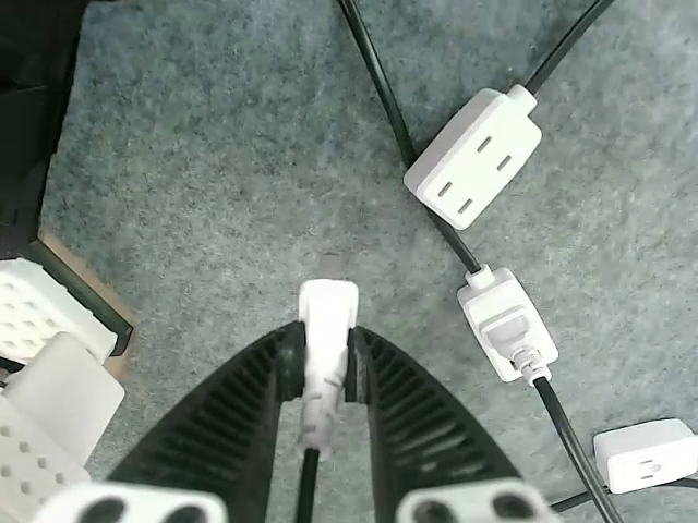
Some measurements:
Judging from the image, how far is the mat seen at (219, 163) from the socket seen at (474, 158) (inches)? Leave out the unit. 4.1
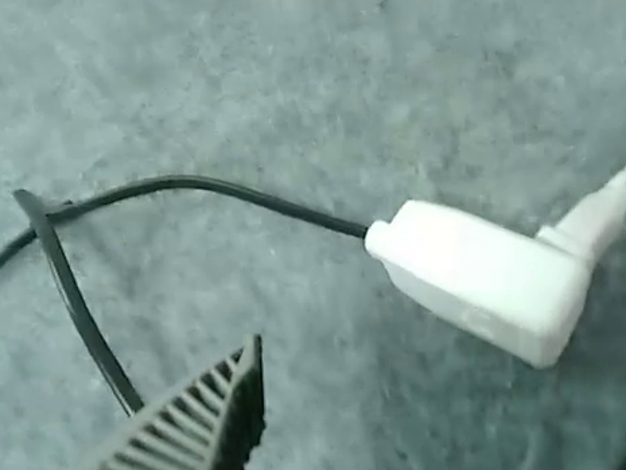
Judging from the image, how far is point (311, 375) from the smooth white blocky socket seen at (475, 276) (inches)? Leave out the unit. 2.3
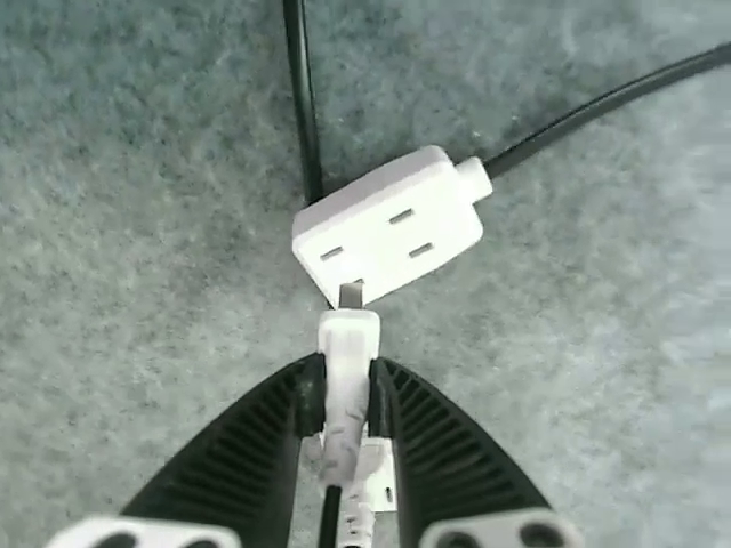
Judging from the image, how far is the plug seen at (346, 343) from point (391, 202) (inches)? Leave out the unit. 1.6
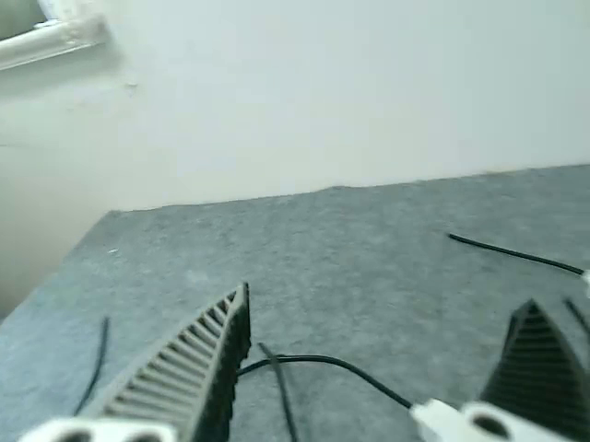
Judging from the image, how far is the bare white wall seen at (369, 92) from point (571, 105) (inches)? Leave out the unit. 8.6
